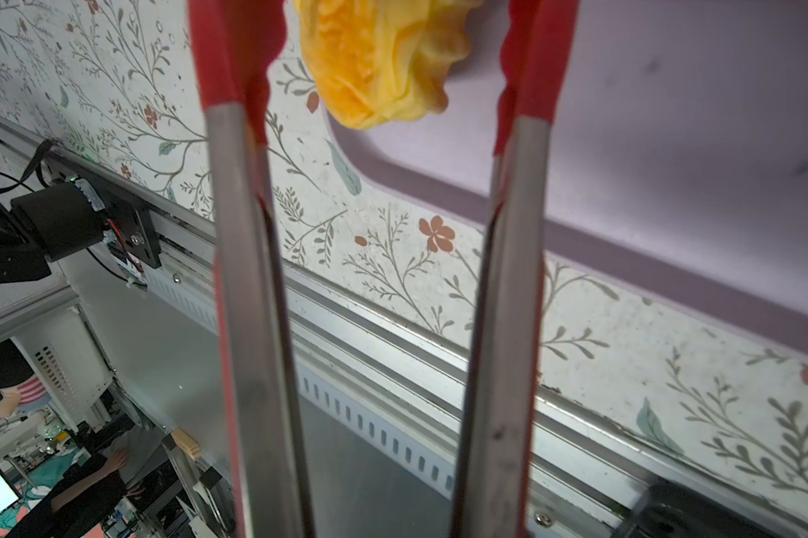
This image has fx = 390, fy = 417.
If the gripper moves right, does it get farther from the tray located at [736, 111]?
No

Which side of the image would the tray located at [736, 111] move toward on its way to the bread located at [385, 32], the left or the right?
Left

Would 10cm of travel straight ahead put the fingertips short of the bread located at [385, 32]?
No

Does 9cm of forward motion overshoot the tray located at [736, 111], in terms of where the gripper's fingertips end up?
Yes

